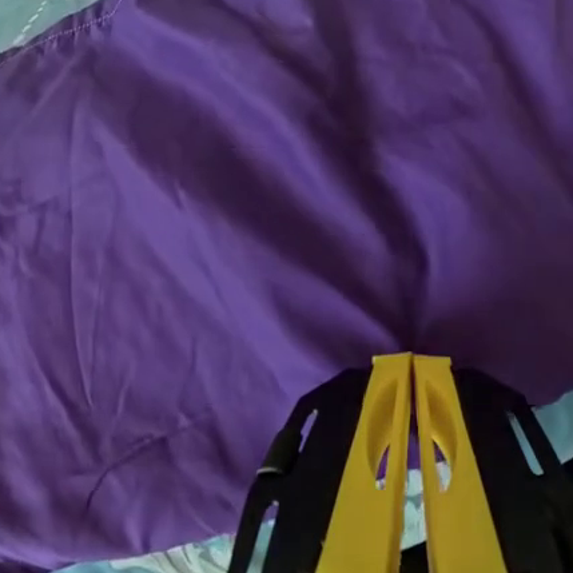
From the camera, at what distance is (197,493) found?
0.211 m

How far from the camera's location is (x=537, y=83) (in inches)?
10.61

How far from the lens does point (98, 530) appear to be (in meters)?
0.206

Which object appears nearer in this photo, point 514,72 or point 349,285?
point 349,285

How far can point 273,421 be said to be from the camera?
219mm

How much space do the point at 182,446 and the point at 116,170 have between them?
19.8 cm

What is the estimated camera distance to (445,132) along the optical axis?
0.253m

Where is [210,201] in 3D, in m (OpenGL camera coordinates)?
(-0.050, 0.055, -0.247)

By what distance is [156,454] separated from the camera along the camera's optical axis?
220 mm

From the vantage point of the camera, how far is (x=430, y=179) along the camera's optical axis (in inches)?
9.34

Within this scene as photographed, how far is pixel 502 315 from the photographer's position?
20.6 cm

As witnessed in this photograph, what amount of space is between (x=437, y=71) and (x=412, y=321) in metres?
0.213

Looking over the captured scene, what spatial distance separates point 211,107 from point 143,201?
0.272 feet

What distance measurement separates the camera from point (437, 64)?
0.273 m

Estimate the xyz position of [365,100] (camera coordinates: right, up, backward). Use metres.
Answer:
(0.050, 0.142, -0.270)

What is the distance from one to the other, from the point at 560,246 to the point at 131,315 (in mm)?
297

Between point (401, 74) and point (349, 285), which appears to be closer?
point (349, 285)

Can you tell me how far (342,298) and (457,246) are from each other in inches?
3.20

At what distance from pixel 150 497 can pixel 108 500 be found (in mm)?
31

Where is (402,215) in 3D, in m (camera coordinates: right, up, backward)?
(0.072, 0.047, -0.234)

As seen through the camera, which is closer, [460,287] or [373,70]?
[460,287]
